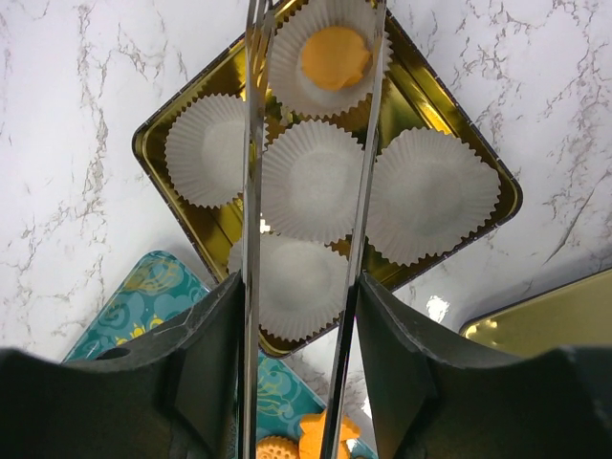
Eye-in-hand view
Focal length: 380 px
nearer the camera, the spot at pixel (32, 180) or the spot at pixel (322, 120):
the spot at pixel (322, 120)
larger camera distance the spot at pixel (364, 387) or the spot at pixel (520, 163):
the spot at pixel (364, 387)
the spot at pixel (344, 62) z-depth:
9 in
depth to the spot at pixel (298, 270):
10 in
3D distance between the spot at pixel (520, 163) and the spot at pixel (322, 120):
5 in
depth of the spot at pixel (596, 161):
9 in
